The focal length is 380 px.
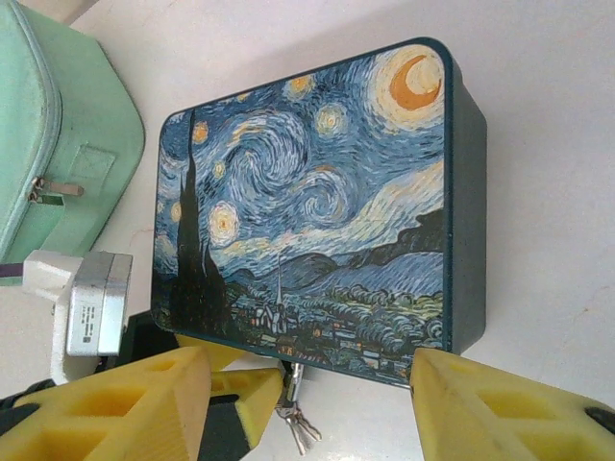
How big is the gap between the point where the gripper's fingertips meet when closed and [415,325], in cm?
5.5

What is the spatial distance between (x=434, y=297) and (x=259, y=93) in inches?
4.92

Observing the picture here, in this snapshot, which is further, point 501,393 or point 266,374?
point 266,374

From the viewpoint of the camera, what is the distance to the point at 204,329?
0.656 feet

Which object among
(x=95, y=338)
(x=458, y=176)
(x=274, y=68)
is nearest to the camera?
(x=458, y=176)

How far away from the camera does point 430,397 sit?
81 mm

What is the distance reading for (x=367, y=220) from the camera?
5.78 inches

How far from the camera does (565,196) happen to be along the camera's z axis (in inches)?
6.75

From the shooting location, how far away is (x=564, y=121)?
17.3 centimetres

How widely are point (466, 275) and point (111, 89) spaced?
0.385 meters

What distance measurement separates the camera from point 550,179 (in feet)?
0.575

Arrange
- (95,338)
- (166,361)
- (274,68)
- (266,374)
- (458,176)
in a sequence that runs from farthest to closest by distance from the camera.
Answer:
(274,68) > (266,374) > (95,338) > (458,176) > (166,361)

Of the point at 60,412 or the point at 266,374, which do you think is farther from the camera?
the point at 266,374

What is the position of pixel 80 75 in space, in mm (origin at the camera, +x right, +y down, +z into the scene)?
(-218, -150, 361)

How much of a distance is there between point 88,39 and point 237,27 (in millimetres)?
229

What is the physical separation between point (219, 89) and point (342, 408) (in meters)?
0.262

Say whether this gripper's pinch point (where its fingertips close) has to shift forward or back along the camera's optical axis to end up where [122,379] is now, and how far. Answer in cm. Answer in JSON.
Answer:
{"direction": "back", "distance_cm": 2.1}

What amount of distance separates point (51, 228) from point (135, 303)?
0.377ft

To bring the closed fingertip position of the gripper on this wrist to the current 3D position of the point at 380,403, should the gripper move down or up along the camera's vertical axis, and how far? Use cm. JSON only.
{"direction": "down", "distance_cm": 6.7}

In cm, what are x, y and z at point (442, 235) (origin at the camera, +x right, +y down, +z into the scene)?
(4.7, 0.2, 13.1)

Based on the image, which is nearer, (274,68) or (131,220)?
(274,68)

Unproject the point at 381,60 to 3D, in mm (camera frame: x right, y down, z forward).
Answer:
(29, -67, 147)

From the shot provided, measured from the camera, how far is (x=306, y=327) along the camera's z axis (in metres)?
0.161

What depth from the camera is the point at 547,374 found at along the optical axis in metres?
0.172

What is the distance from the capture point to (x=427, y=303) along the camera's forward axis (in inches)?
5.18

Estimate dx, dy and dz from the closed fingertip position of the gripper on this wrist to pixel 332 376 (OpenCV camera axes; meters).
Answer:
(0.015, 0.059, 0.145)

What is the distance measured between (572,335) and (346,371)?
0.105 m
